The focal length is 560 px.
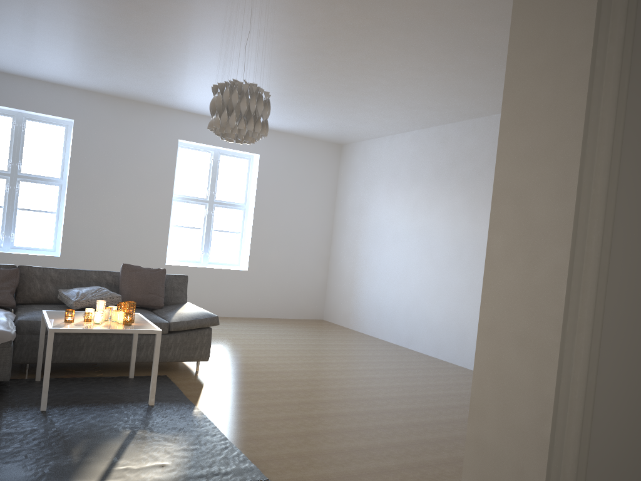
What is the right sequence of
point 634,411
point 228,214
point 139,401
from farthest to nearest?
point 228,214
point 139,401
point 634,411

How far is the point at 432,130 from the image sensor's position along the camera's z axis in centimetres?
693

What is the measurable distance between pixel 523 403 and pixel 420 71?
14.9 feet

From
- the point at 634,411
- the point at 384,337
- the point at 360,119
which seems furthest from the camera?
the point at 384,337

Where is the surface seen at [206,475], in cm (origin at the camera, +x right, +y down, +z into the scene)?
(-55, 109, 268)

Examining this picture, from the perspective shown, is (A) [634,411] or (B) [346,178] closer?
(A) [634,411]

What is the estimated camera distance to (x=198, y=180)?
314 inches

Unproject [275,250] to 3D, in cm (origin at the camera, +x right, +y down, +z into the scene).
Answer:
(-68, 1, 835)

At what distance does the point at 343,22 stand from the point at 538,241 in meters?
3.62

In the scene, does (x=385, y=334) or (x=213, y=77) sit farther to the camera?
(x=385, y=334)

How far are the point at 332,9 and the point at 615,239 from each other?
347 cm

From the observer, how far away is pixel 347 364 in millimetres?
5636

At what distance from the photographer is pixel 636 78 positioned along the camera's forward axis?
760 mm

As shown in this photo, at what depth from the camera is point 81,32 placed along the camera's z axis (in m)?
4.81

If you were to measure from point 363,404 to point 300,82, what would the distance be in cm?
322

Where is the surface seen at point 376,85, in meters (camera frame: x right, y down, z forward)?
(0.55, -1.61, 5.44)

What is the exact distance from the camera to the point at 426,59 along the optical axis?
4571mm

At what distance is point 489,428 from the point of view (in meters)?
0.81

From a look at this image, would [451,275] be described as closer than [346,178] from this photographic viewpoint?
Yes

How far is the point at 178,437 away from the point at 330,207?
597 cm

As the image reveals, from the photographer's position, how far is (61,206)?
706 cm

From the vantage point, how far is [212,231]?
8086 millimetres

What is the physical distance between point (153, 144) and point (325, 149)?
264 cm
